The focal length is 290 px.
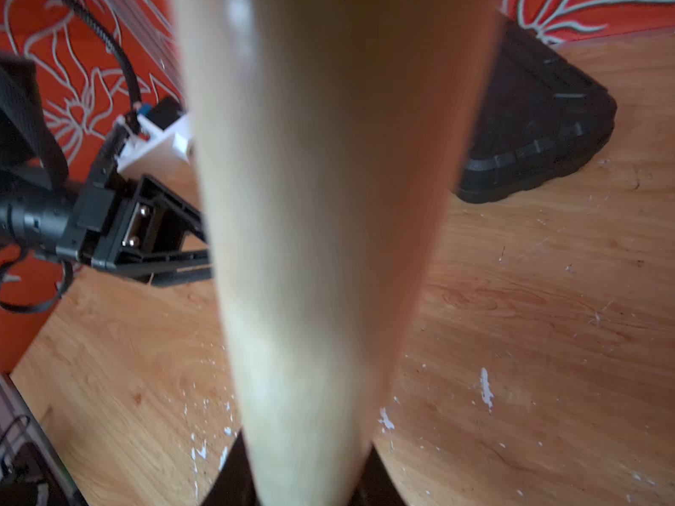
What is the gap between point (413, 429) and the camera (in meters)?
0.267

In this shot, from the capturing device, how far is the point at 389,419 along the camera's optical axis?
27.6cm

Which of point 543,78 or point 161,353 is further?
point 161,353

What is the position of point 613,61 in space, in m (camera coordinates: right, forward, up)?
(0.316, 0.370, 0.207)

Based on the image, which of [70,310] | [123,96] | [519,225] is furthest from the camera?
[123,96]

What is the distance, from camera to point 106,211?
0.575 feet

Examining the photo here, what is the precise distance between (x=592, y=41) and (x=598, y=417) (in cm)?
41.3

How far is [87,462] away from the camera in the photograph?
34.8 cm

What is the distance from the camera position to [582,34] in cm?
41.1

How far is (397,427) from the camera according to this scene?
271mm

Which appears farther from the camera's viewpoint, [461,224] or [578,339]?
[461,224]

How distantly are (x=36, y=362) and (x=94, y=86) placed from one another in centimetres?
53.0

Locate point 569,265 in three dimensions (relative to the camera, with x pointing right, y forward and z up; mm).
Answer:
(209, 290, -10)

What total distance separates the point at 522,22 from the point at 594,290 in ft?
1.156

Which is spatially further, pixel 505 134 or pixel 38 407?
pixel 38 407

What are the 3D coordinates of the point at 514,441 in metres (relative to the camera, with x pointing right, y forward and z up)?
(0.136, 0.246, -0.137)

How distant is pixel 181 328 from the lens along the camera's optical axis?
1.308 feet

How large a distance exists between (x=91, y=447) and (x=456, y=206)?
559 mm

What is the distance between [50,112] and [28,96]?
48.5cm

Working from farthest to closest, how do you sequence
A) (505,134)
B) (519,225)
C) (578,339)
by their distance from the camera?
(519,225) → (505,134) → (578,339)

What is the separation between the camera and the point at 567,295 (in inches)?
11.05

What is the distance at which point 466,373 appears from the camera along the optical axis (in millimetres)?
275

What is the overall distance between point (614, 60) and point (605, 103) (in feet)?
0.514
